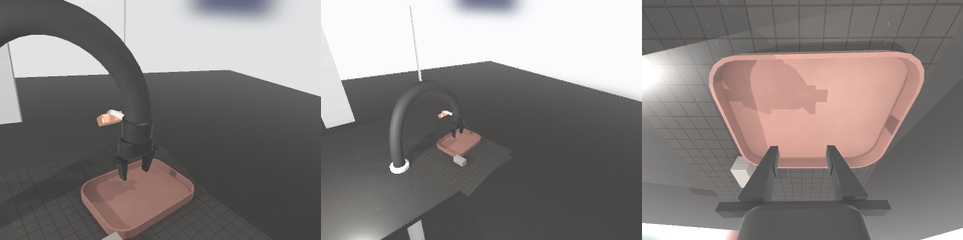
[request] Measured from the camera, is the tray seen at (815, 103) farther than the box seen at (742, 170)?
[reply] no
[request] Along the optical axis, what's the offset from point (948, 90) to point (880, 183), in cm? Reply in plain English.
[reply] Subtracting the depth of point (948, 90) from that of point (880, 183) gives 152.2 centimeters.
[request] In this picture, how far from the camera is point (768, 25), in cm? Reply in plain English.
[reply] Looking through the camera, point (768, 25) is about 12.1 centimeters away.
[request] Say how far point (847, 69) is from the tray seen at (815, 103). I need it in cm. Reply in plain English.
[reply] The distance separating point (847, 69) and the tray seen at (815, 103) is roughly 5.7 centimeters.
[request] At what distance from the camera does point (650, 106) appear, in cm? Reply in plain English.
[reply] The estimated depth of point (650, 106) from the camera is 17.8 centimeters.
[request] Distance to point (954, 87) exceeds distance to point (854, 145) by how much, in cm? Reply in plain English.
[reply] The difference in camera distance, point (954, 87) minus point (854, 145), is 65.6 centimeters.
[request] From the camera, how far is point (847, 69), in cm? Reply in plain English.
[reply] Point (847, 69) appears at a camera distance of 14.1 centimeters.
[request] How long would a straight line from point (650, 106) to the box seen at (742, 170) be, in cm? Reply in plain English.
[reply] The distance of point (650, 106) from the box seen at (742, 170) is about 17.0 centimeters.
